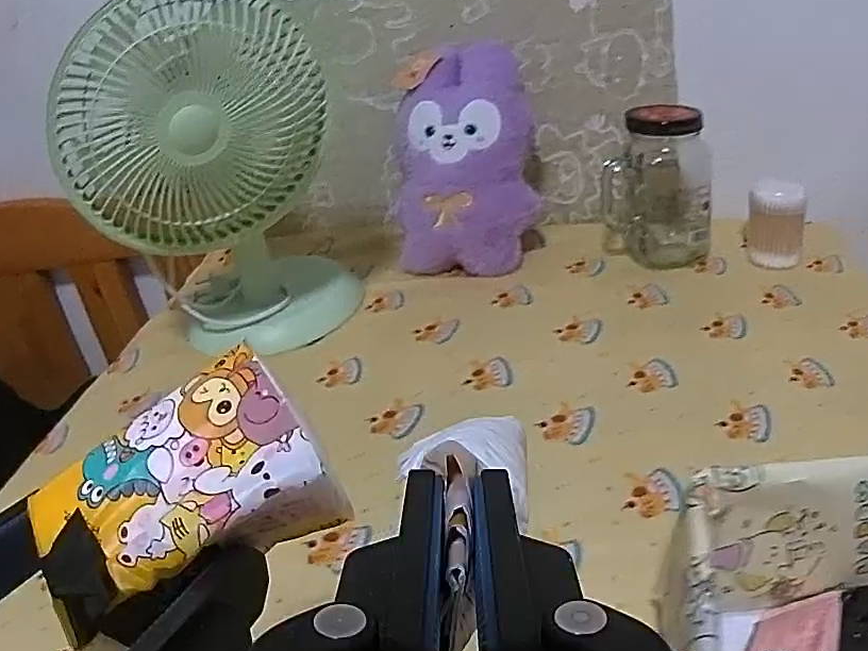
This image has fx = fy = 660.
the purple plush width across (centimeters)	12.3
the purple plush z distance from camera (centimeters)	59.8
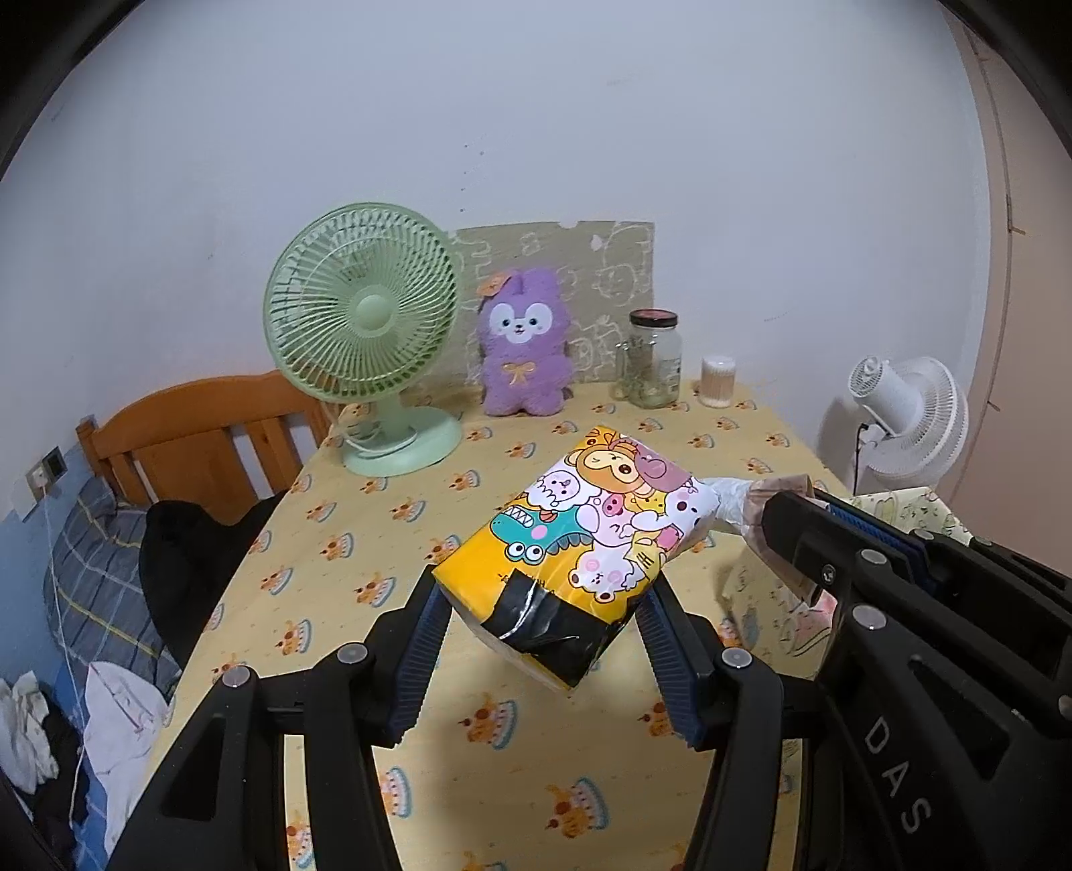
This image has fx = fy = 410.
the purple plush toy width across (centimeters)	12.2
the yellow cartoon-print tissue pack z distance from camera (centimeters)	10.4
